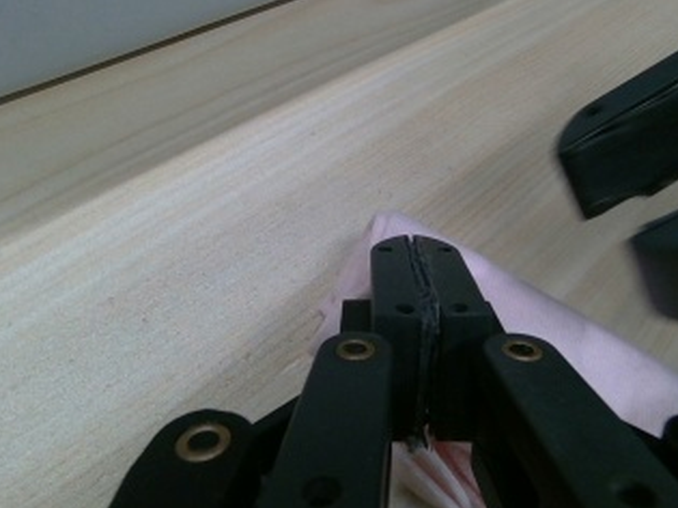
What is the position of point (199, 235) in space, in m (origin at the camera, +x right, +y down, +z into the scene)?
(-0.038, -0.005, 0.130)

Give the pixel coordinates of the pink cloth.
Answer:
(569, 343)

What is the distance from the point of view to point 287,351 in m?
0.118

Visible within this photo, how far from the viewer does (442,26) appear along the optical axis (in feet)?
0.636

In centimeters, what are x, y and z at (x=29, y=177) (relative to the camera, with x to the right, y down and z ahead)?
(-8.3, -2.1, 13.0)

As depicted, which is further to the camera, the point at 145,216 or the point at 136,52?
the point at 136,52

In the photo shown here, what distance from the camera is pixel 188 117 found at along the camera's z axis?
5.84 inches

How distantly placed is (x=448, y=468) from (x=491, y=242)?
0.073 metres

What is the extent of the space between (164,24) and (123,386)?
113mm

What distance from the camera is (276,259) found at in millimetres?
130

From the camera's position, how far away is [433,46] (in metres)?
0.187

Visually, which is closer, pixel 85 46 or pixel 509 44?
pixel 85 46

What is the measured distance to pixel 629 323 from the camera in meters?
0.139

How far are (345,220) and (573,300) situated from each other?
0.075 metres

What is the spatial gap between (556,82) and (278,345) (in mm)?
160

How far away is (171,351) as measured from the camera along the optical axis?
114mm

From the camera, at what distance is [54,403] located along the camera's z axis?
105 millimetres

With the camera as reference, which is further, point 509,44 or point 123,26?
point 509,44
